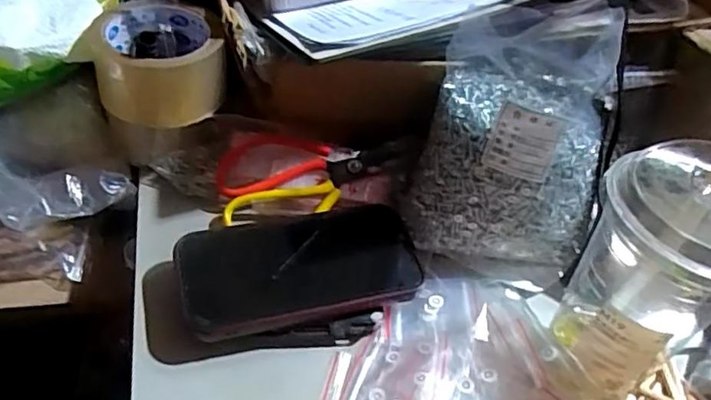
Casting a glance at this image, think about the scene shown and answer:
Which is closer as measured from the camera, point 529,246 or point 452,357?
point 452,357

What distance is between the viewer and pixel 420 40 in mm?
426

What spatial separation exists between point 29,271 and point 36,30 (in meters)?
0.189

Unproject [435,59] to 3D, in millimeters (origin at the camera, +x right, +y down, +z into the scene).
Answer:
(59, -104, 444)

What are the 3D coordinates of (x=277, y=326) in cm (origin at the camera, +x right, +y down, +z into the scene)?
(-4.9, 8.0, 38.9)

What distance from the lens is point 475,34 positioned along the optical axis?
1.401 feet

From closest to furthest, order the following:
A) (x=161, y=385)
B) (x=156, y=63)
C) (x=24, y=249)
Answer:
1. (x=161, y=385)
2. (x=156, y=63)
3. (x=24, y=249)

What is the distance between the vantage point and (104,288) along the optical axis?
0.506 m

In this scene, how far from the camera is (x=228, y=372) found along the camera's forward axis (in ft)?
1.258

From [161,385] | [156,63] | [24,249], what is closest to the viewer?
[161,385]

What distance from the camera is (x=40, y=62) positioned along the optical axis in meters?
0.438

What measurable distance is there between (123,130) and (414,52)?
24.2 centimetres

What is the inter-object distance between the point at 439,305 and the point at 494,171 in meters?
0.100

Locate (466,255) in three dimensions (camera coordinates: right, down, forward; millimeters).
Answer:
(84, 42, 462)

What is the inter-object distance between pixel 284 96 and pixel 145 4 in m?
0.128

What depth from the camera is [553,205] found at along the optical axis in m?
0.422

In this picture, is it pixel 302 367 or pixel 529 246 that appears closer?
pixel 302 367

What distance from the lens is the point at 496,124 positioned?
0.393m

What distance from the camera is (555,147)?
0.395 m

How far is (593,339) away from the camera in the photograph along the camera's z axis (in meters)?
0.364

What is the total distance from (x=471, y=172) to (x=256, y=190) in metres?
0.164

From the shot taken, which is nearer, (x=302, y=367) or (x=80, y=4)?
(x=302, y=367)

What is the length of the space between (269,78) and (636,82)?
0.283 meters
